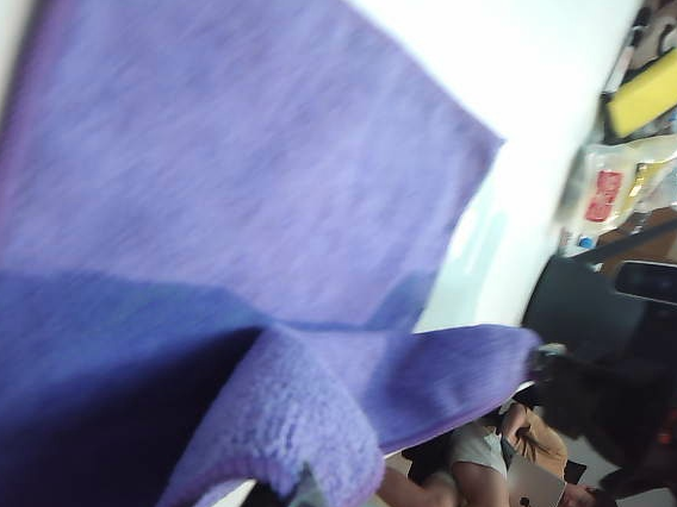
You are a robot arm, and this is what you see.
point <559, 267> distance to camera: 32.8 in.
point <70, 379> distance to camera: 5.4 in.
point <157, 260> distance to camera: 5.9 in.
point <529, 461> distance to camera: 99.8 in.
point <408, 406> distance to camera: 9.8 in.
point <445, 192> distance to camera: 12.4 in.
